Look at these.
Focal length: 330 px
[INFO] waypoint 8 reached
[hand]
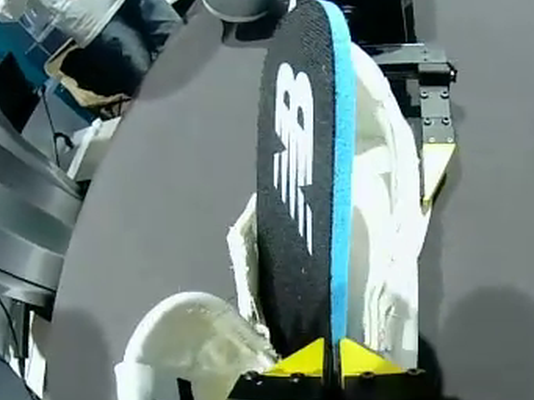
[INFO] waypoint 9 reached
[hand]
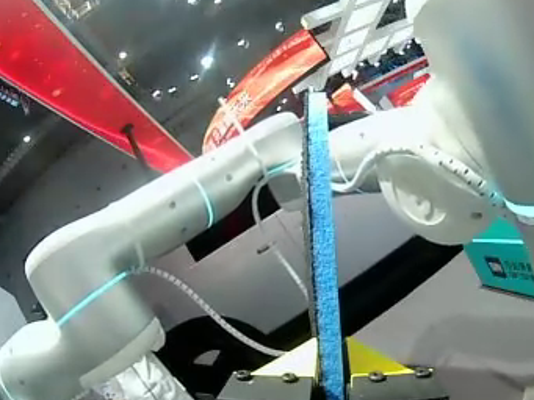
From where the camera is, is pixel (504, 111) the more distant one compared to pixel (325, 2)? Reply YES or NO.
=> NO
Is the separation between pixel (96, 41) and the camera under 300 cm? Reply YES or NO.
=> NO
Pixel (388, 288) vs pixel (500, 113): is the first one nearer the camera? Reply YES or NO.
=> NO
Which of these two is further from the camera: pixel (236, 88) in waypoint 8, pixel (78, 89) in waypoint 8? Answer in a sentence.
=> Comparing how far pixel (236, 88) in waypoint 8 and pixel (78, 89) in waypoint 8 are from the camera, the farther is pixel (78, 89) in waypoint 8.
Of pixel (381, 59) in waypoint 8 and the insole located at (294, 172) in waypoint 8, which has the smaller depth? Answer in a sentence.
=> Of pixel (381, 59) in waypoint 8 and the insole located at (294, 172) in waypoint 8, the shallower in depth is the insole located at (294, 172) in waypoint 8.
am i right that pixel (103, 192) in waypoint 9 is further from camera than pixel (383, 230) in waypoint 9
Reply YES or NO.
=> YES
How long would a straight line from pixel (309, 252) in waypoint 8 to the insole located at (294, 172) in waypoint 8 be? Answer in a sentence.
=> The straight-line distance between pixel (309, 252) in waypoint 8 and the insole located at (294, 172) in waypoint 8 is 3.2 cm.
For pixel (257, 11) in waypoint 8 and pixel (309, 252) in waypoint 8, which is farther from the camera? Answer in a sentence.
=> From the camera's viewpoint, the farther of pixel (257, 11) in waypoint 8 and pixel (309, 252) in waypoint 8 is pixel (257, 11) in waypoint 8.
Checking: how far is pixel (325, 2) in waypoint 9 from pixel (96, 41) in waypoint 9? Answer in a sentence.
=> Pixel (325, 2) in waypoint 9 and pixel (96, 41) in waypoint 9 are 487.9 cm apart.
